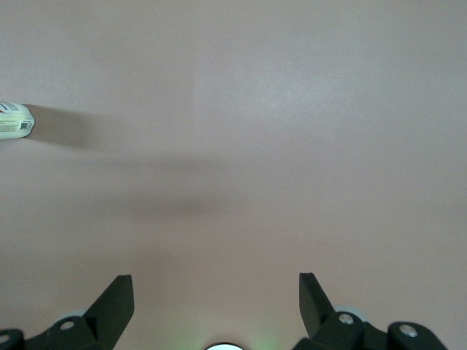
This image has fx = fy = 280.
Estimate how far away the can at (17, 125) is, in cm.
54.4
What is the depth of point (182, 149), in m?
0.61
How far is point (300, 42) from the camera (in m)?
0.57
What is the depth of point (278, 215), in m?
0.64
